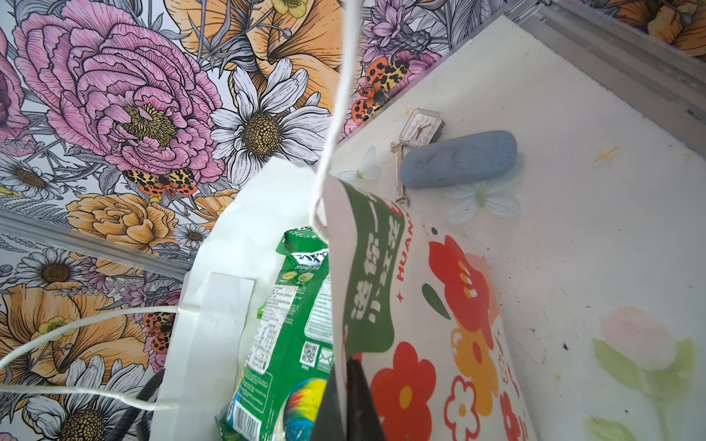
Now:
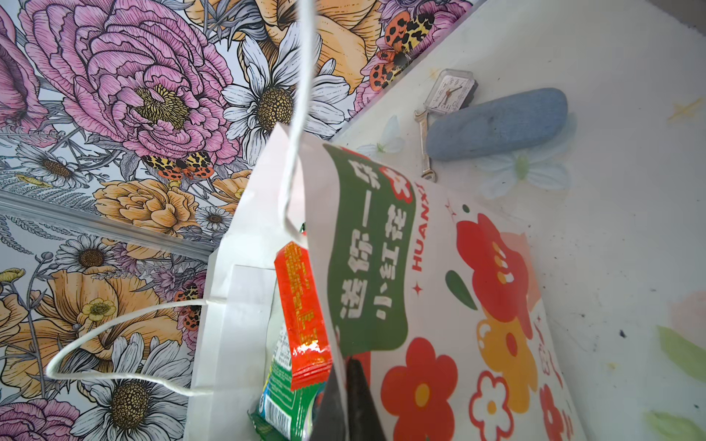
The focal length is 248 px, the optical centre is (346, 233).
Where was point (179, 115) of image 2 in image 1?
[166, 133]
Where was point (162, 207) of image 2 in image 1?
[140, 223]
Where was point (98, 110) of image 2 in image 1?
[83, 123]
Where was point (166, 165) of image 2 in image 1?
[147, 181]
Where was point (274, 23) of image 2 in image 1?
[264, 58]
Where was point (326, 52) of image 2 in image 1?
[312, 86]
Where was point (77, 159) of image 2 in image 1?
[54, 170]
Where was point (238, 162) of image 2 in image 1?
[222, 181]
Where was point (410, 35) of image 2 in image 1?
[388, 77]
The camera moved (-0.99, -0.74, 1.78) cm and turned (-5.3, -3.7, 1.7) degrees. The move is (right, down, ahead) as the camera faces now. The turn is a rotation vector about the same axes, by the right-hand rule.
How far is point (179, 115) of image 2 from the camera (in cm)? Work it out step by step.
Match in image 1: (166, 133)
Lens distortion: small
With the camera's turn undone = (166, 133) rotated by (5.3, 3.7, -1.7) degrees = (180, 116)
Disparity in x = 180 - 179 = 1 px, too small to triangulate
Depth ≈ 52.9 cm
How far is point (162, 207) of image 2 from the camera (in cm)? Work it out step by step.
Match in image 1: (140, 223)
Lens distortion: small
With the camera's turn undone = (140, 223) rotated by (5.3, 3.7, -1.7) degrees = (164, 207)
Disparity in x = 164 - 162 = 2 px, too small to triangulate
Depth ≈ 74.7 cm
